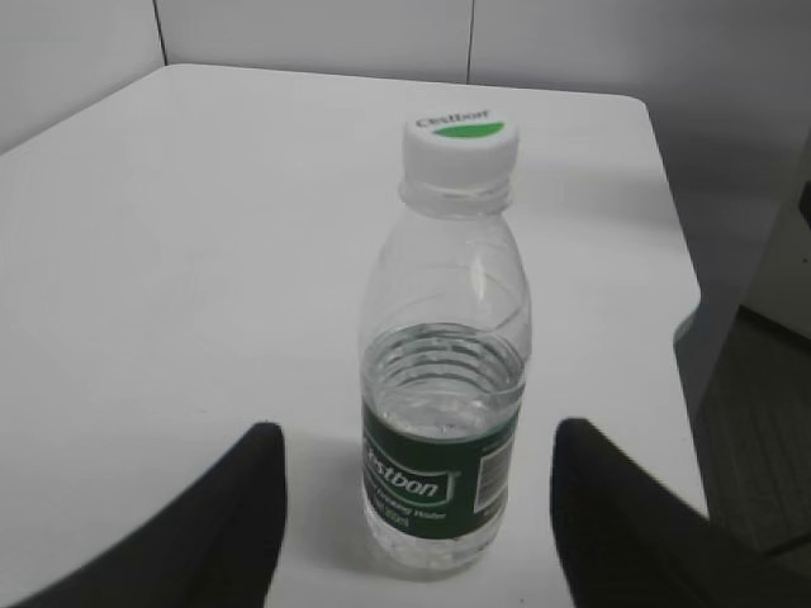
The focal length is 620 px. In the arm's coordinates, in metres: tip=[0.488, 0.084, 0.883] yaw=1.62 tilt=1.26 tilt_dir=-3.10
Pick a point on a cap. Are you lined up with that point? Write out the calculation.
Cap: at (463, 145)
Where the gripper would land if lowered vertically: below the image
Offset right in the image ~ 0.012 m
Offset up in the image ~ 0.076 m
Image right, in the arm's axes = (cos(yaw), sin(yaw)) = (cos(1.62), sin(1.62)) = (-0.049, 0.999)
Image up, in the arm's axes = (-sin(yaw), cos(yaw)) = (-0.999, -0.049)
Move = offset right * image right + offset up * image up = 0.012 * (-0.049, 0.999) + 0.076 * (-0.999, -0.049) = (-0.077, 0.008) m
Target = tip + move = (0.488, 0.084) + (-0.077, 0.008) = (0.411, 0.092) m
Length of the move = sqrt((-0.077)**2 + 0.008**2) = 0.077 m
Lined up (within 0.02 m)? 0.077 >= 0.02, so no
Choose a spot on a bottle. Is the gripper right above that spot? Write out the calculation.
Bottle: at (445, 430)
Where the gripper would land if lowered vertically: below the image
Offset right in the image ~ 0.010 m
Offset up in the image ~ 0.056 m
Image right, in the arm's axes = (cos(yaw), sin(yaw)) = (cos(1.62), sin(1.62)) = (-0.049, 0.999)
Image up, in the arm's axes = (-sin(yaw), cos(yaw)) = (-0.999, -0.049)
Move = offset right * image right + offset up * image up = 0.010 * (-0.049, 0.999) + 0.056 * (-0.999, -0.049) = (-0.056, 0.007) m
Target = tip + move = (0.488, 0.084) + (-0.056, 0.007) = (0.432, 0.091) m
Length of the move = sqrt((-0.056)**2 + 0.007**2) = 0.056 m
Lined up (within 0.02 m)? 0.056 >= 0.02, so no
